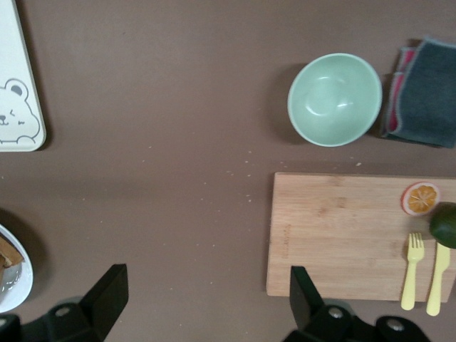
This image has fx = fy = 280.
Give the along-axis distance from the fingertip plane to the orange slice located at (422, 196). Around 10.4 inches forward.
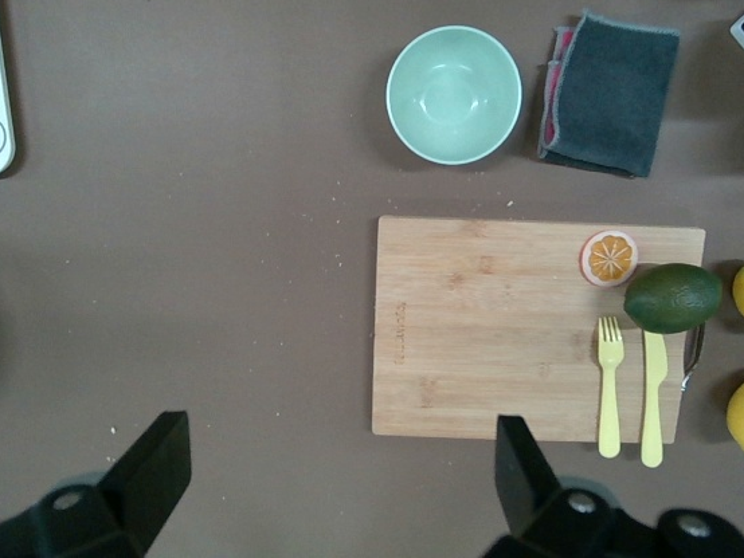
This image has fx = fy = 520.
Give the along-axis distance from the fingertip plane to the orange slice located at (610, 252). Around 13.9 inches forward.
